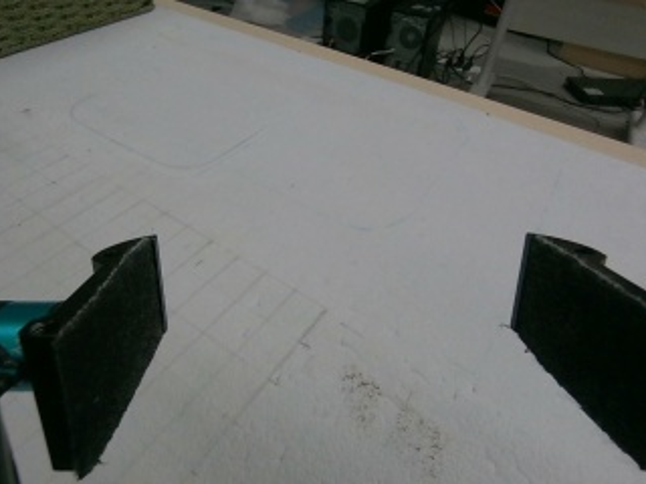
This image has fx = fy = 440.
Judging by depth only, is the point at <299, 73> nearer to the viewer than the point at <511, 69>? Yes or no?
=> Yes.
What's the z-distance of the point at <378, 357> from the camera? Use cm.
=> About 21 centimeters.
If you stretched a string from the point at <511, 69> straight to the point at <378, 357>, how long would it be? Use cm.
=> About 229 centimeters.
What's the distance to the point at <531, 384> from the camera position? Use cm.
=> About 21 centimeters.
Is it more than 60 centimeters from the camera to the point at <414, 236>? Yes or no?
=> No.
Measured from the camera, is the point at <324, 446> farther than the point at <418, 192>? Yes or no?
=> No.
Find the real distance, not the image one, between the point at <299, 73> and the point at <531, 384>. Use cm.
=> About 33 centimeters.
